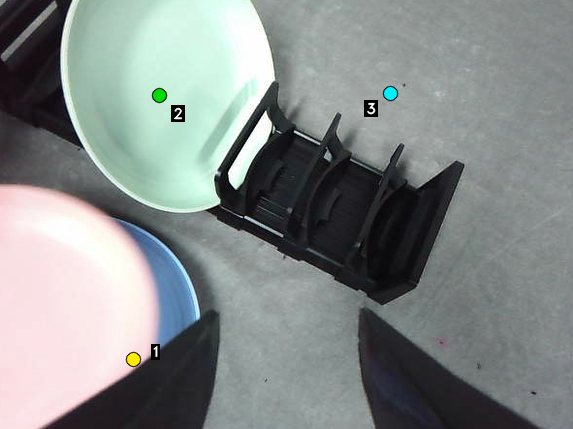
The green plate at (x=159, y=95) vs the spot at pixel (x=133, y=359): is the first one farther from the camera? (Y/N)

Y

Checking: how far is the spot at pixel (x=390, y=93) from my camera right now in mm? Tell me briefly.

Depth: 477 mm.

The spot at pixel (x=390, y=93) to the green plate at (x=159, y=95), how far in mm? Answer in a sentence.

The distance is about 250 mm.

